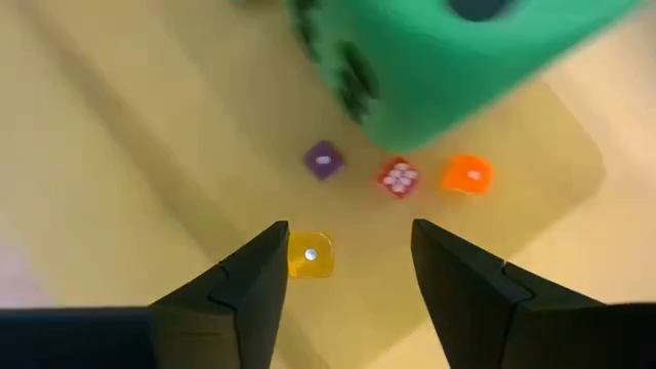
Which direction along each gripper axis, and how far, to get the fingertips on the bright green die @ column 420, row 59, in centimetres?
Go 1.0 cm right, 5.6 cm up and 1.7 cm back.
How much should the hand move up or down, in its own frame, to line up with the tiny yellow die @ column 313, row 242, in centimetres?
Roughly 2.0 cm down.
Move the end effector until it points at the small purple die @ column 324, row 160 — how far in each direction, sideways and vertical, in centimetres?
1.2 cm left and 1.5 cm up should do it.
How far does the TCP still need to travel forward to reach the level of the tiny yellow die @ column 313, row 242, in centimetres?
Something like 3.4 cm.
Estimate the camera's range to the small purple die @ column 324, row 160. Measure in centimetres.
It's 14.5 cm away.
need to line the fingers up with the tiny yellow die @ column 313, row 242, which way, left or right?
It's left for the tiny yellow die @ column 313, row 242.
